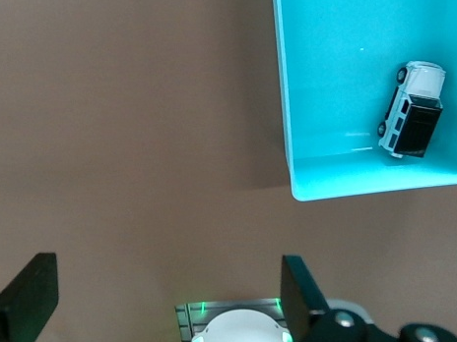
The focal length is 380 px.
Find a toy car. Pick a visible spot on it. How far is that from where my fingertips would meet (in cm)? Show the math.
Where the fingertips would meet: at (173, 263), depth ≈ 16.4 cm
Toy car: at (407, 128), depth ≈ 49.3 cm
Ahead = object depth - fingertip depth = 49.3 - 16.4 = 32.9 cm
Right of the fingertips ≈ 28.3 cm
Down from the fingertips ≈ -5.6 cm
Distance = √(ahead² + right² + down²) = √(32.9² + 28.3² + (-5.6)²) = 43.8 cm
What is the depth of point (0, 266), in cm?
66.4
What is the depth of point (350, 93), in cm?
53.4
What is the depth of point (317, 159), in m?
0.56
